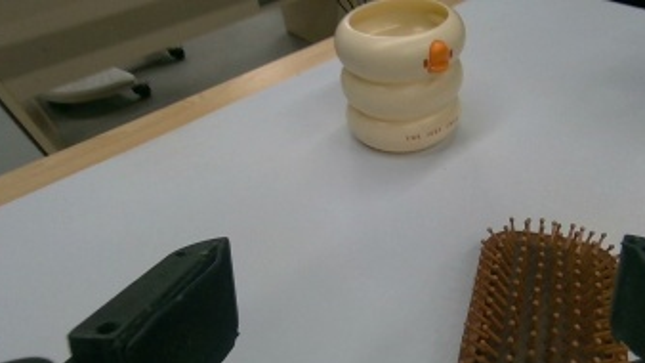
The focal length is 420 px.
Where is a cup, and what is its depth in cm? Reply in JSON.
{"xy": [399, 41], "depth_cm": 29.1}
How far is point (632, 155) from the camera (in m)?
0.335
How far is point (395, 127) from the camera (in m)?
0.338
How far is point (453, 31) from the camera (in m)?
0.303
